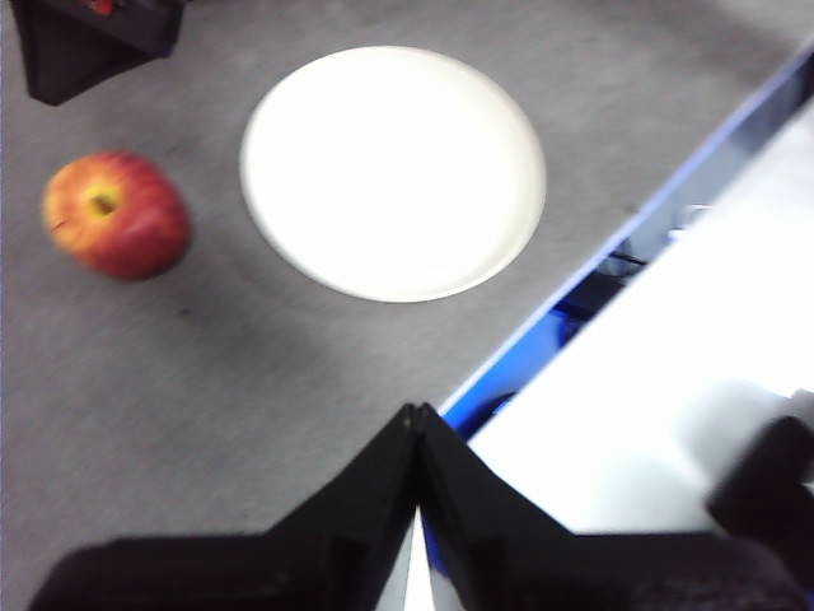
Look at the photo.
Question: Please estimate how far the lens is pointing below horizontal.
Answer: 69 degrees

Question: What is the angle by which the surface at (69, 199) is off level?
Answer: 9 degrees

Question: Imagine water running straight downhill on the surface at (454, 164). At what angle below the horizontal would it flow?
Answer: 2 degrees

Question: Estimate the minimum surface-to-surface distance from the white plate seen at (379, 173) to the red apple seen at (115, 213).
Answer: 0.037 m

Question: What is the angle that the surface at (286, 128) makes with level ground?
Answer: 21 degrees

